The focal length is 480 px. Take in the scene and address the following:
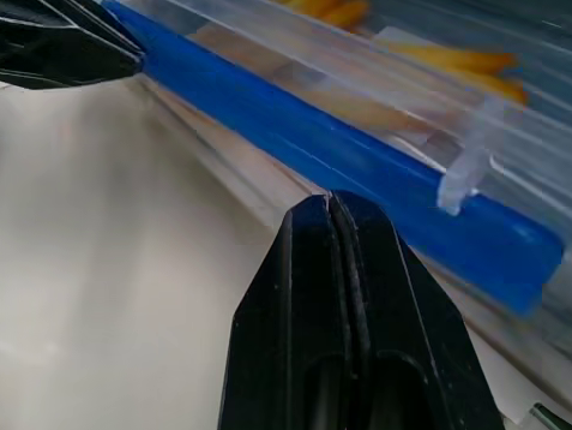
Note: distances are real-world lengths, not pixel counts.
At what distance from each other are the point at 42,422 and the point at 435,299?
0.133m

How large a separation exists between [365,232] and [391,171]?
33 millimetres

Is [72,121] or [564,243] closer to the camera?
[564,243]

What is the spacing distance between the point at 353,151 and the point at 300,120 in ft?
0.056

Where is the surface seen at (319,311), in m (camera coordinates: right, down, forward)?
(0.004, 0.012, 0.062)

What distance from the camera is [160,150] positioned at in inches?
9.11

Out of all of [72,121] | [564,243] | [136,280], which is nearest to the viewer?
[564,243]

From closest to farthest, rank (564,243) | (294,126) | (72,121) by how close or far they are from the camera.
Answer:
1. (564,243)
2. (294,126)
3. (72,121)

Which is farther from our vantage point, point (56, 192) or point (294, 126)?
point (56, 192)

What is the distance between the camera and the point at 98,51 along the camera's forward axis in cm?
13.6

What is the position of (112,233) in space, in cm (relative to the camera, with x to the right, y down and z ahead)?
(-7.1, 0.7, 19.7)

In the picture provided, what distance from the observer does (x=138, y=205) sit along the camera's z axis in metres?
0.206

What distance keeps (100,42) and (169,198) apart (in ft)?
0.281

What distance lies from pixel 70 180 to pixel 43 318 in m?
0.072

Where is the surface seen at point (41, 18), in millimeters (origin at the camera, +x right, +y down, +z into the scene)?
(-64, -51, 122)

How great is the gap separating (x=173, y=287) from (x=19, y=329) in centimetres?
5.3

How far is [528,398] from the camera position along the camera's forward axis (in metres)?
0.113

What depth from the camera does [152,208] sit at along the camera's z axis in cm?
20.4

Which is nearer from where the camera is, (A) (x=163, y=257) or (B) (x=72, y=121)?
(A) (x=163, y=257)

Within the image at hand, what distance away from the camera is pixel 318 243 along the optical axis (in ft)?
0.240

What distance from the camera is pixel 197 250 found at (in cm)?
18.9

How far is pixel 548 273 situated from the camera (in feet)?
0.282

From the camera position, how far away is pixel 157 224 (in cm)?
19.8
